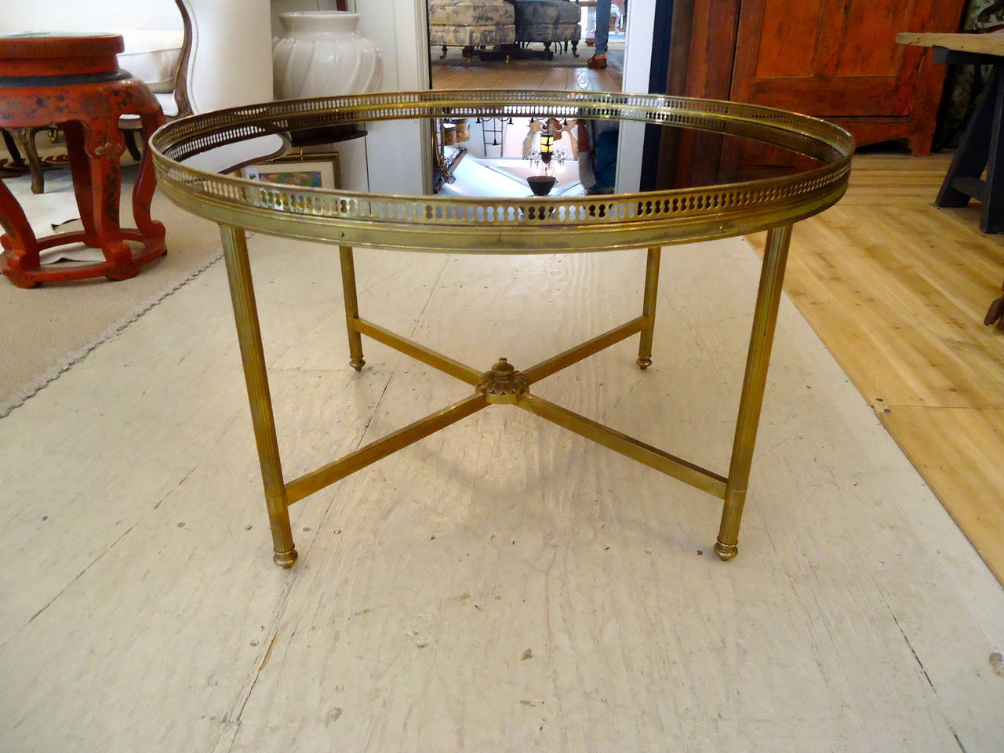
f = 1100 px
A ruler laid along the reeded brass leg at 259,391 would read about 0.41 metres.
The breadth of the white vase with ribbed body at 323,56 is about 0.28 metres.
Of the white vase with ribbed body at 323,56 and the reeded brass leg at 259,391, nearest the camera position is the reeded brass leg.
